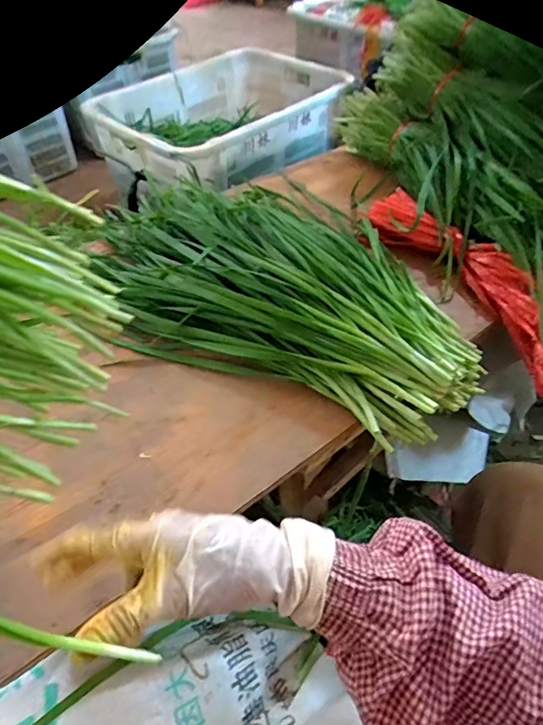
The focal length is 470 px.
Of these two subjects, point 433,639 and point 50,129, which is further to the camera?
point 50,129

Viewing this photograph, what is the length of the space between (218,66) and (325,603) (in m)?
1.434

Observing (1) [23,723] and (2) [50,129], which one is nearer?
(1) [23,723]

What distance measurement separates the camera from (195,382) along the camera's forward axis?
497mm

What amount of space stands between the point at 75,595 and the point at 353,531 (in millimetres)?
449

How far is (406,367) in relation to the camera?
427 mm

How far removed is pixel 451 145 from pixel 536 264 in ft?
0.636

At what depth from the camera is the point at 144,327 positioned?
52.4 cm

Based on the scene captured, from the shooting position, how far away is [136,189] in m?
1.170

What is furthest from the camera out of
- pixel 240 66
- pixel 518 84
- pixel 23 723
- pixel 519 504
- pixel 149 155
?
pixel 240 66

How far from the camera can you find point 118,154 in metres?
1.149

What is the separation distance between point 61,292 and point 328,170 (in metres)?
0.645

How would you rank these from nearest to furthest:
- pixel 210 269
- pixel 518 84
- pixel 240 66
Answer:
pixel 210 269, pixel 518 84, pixel 240 66

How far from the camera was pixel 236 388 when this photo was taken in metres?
0.491

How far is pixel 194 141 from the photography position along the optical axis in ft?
3.986

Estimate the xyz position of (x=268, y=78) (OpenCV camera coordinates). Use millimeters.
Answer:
(-8, -817, 1362)

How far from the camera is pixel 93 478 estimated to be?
42.4 centimetres

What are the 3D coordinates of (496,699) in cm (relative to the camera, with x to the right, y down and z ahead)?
(12.2, 18.3, 25.6)

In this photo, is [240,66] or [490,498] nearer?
[490,498]

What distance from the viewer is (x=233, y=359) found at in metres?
0.502

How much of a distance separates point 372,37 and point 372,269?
1288 millimetres

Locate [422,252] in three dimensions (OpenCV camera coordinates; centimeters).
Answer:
(18.6, -13.6, 58.1)

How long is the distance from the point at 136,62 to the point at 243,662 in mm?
1629
